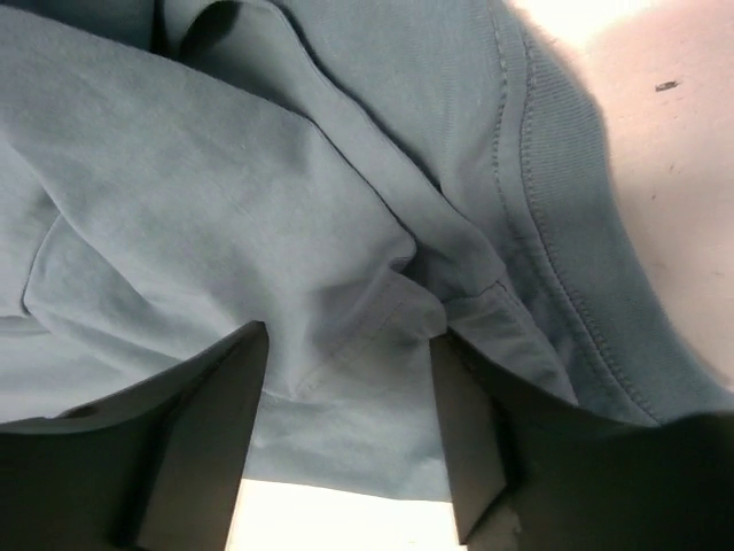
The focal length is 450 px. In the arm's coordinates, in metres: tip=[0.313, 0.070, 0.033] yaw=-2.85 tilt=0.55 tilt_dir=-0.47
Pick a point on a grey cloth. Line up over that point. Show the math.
Grey cloth: at (362, 177)
Going straight down, the gripper lands at: (356, 321)
Error right in the image: about -0.001 m
Error up in the image: about 0.048 m
Image right, in the arm's axes = (cos(yaw), sin(yaw)) = (cos(-2.85), sin(-2.85)) = (-0.958, -0.287)
Image up, in the arm's axes = (-sin(yaw), cos(yaw)) = (0.287, -0.958)
Move = error right * image right + error up * image up = -0.001 * (-0.958, -0.287) + 0.048 * (0.287, -0.958) = (0.015, -0.046) m
Target = tip + move = (0.313, 0.070) + (0.015, -0.046) = (0.328, 0.024) m
Length of the move = sqrt(0.015^2 + (-0.046)^2) = 0.048 m
Lined up before the move (within 0.02 m)? 0.048 >= 0.02, so no
